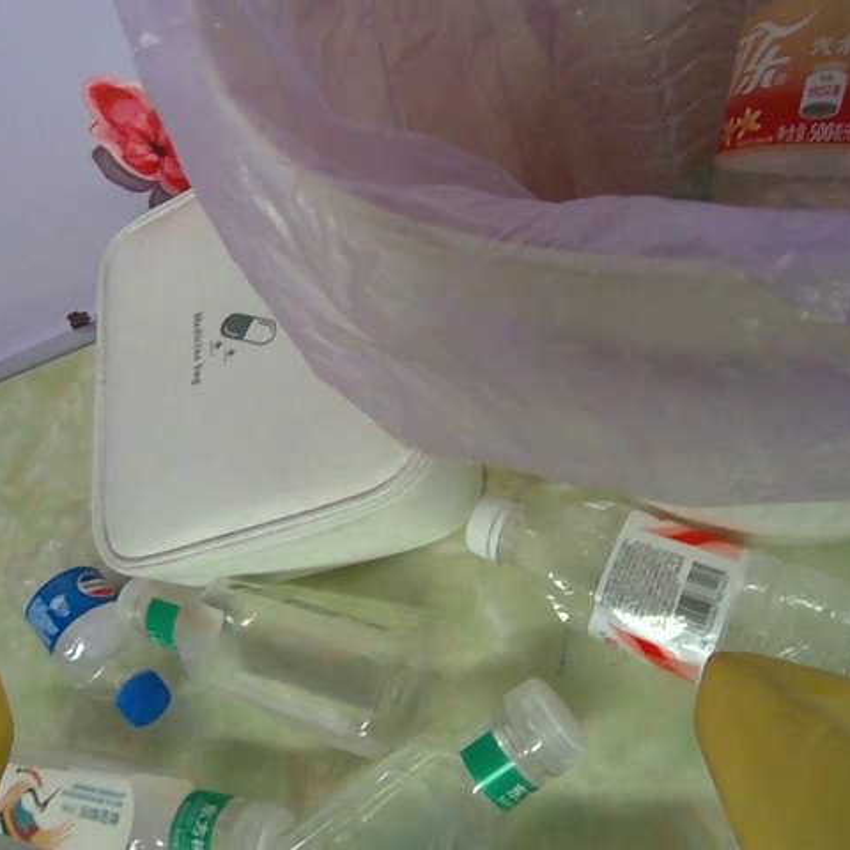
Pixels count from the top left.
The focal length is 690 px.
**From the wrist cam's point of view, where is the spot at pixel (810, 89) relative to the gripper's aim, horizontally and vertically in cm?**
Adjust 14.3 cm right and 7.8 cm up.

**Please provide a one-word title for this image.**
Bottles

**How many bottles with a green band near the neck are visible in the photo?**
There are three bottles with a green band near the neck.

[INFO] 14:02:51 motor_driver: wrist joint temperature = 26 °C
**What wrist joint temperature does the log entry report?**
The log entry reports a wrist joint temperature of 26 °C.

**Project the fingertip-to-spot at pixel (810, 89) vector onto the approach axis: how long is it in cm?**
16.5 cm ahead.

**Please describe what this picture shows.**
The picture shows clear plastic bottles lying on a pale green surface beside a white medicine bag and a translucent purple plastic bag.

